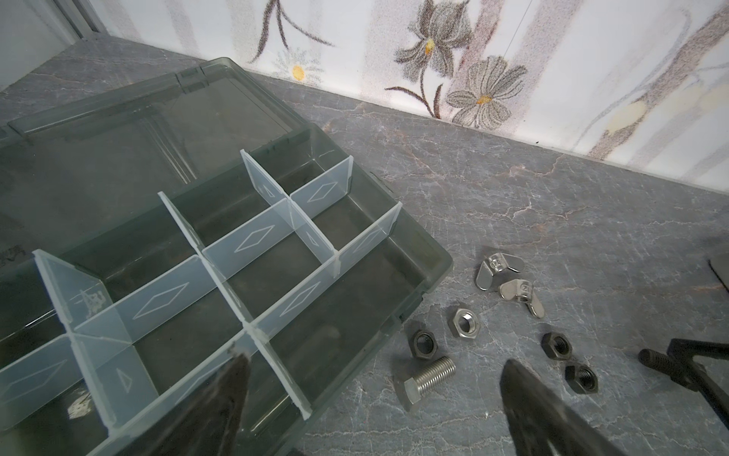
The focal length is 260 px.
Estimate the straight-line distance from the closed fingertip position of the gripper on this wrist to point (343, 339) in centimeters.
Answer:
13.0

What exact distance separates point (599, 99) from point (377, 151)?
32.4cm

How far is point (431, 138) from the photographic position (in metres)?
0.36

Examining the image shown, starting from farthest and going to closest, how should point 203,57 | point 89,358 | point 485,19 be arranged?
point 203,57 → point 485,19 → point 89,358

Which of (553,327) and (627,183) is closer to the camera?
(553,327)

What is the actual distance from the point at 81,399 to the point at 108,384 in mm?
64

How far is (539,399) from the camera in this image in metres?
0.07

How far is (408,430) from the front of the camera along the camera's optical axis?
7.65 inches

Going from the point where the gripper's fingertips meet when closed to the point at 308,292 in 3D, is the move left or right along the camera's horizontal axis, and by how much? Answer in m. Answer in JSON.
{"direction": "left", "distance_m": 0.048}

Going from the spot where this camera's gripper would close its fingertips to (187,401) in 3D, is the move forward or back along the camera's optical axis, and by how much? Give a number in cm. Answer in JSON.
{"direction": "back", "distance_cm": 2.4}

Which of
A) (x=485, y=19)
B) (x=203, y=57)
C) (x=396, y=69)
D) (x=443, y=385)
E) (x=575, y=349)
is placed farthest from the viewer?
(x=203, y=57)

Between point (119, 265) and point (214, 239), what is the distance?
0.07 meters

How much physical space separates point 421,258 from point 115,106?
15.15 inches

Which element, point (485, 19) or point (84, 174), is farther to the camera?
point (485, 19)

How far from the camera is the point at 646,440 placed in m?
0.21

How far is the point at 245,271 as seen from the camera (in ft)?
0.75

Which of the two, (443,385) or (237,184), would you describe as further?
(237,184)

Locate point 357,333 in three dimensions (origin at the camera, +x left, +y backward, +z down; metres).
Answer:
(0.014, -0.219, 0.088)

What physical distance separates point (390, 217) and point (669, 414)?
0.30 m

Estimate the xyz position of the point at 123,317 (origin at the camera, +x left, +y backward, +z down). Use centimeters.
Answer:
(16.1, -16.3, 5.5)

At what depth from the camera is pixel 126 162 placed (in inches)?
10.52

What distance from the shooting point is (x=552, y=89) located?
360 millimetres

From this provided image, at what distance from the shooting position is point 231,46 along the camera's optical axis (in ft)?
1.26

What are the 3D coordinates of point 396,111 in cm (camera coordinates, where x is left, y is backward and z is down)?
(-3.5, -37.6, -15.6)

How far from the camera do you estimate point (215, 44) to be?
383 millimetres

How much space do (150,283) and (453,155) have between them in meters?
0.34

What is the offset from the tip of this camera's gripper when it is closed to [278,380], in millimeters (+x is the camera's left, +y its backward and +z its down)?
(71, -101, 60)
